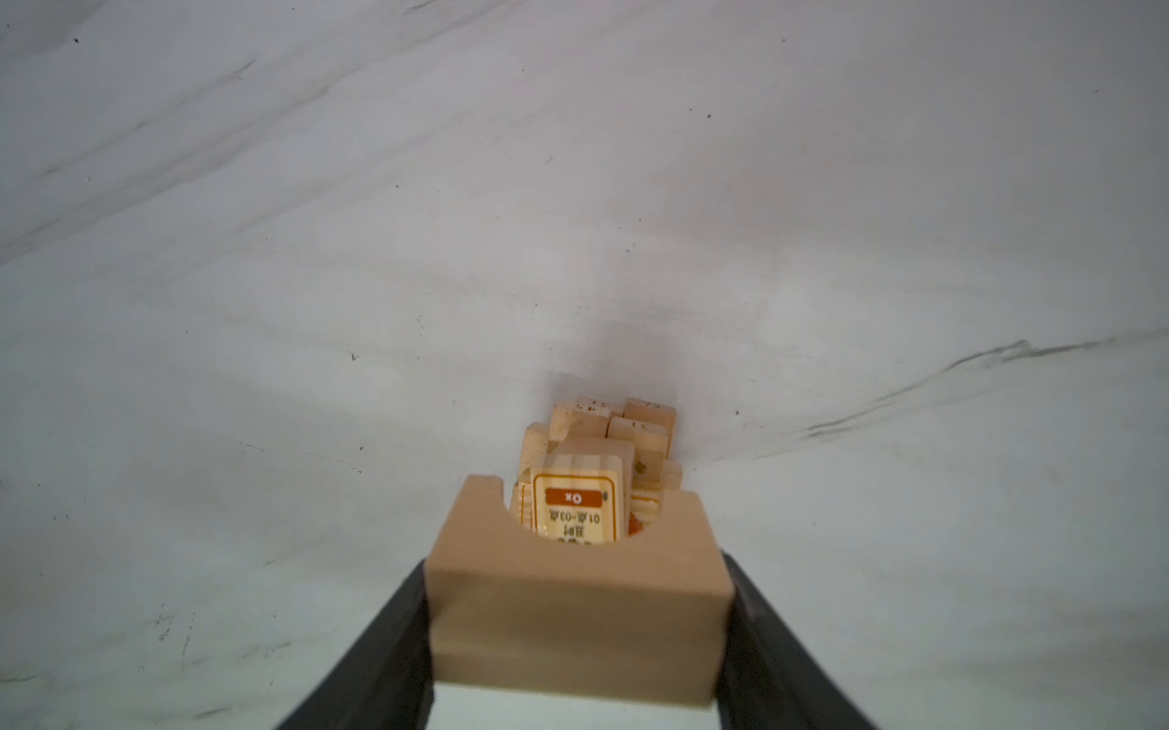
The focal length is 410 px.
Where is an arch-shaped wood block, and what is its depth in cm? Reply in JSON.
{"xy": [550, 617], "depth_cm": 7.9}
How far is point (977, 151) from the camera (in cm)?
17.4
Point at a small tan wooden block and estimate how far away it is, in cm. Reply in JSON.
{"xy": [647, 412], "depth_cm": 19.6}
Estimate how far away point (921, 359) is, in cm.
18.3
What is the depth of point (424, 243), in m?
0.233
